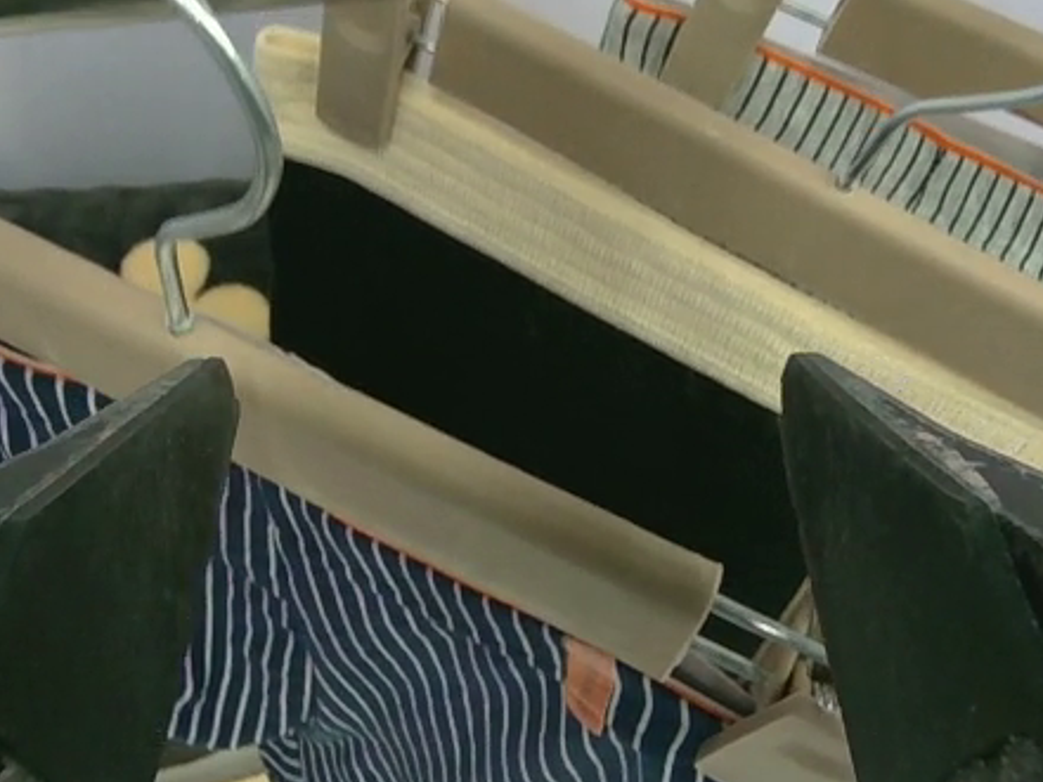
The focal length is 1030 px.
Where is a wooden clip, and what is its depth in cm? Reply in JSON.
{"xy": [365, 27], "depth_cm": 20.4}
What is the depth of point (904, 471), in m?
0.10
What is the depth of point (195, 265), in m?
0.50
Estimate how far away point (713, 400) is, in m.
0.27
